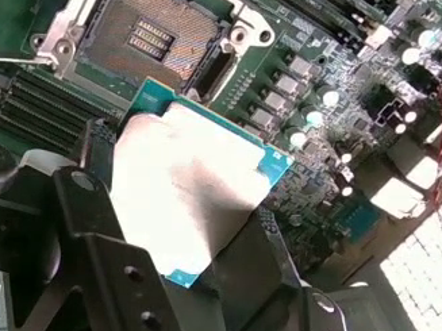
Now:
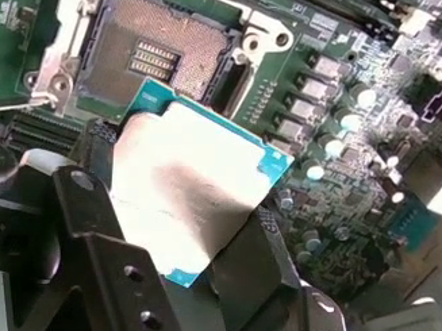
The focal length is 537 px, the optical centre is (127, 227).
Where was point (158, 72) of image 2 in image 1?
[153, 50]
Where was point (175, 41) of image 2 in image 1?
[171, 23]
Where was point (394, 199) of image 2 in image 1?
[343, 192]
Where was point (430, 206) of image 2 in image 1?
[373, 200]
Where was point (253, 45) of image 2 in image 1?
[239, 37]
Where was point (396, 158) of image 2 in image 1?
[349, 156]
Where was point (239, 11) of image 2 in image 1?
[231, 5]
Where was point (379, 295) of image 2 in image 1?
[321, 276]
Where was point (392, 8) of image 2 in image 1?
[361, 22]
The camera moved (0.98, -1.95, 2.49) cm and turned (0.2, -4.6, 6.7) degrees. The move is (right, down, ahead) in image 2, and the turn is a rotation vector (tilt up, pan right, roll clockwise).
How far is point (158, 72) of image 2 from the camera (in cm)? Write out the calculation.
Match in image 1: (153, 50)
Lens distortion: small
With the camera's turn undone = (153, 50) rotated by (-0.2, 4.6, -6.7) degrees = (175, 47)
Disparity in y = 47 - 72 = -25 px
Pixels from centre = 47 - 227 = -180 px
Depth = (focal length * move down - pixels from centre * move ahead) / disparity = (537 * (-1.95) - (-180) * 2.49) / (-25) = (-1047.15 - (-448.2)) / (-25) = -598.95 / (-25) = 24.0 cm
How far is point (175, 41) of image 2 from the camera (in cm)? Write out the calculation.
Match in image 1: (171, 23)
Lens distortion: small
With the camera's turn undone = (171, 23) rotated by (-0.2, 4.6, -6.7) degrees = (190, 17)
Disparity in y = 17 - 41 = -24 px
Pixels from centre = 17 - 227 = -210 px
Depth = (focal length * move down - pixels from centre * move ahead) / disparity = (537 * (-1.95) - (-210) * 2.49) / (-24) = (-1047.15 - (-522.9)) / (-24) = -524.25 / (-24) = 21.8 cm
